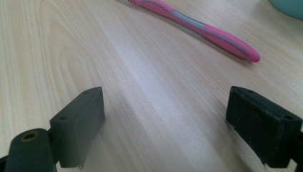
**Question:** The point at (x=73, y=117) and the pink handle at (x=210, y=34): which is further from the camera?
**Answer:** pink handle at (x=210, y=34)

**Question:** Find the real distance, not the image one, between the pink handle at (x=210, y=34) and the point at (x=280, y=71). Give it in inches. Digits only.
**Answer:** 2.4

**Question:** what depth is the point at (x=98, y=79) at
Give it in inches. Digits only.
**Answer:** 4.7

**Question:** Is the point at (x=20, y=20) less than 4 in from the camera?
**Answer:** no

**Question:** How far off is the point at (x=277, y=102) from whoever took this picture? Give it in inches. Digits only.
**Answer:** 4.2

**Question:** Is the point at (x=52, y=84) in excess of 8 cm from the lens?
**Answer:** yes

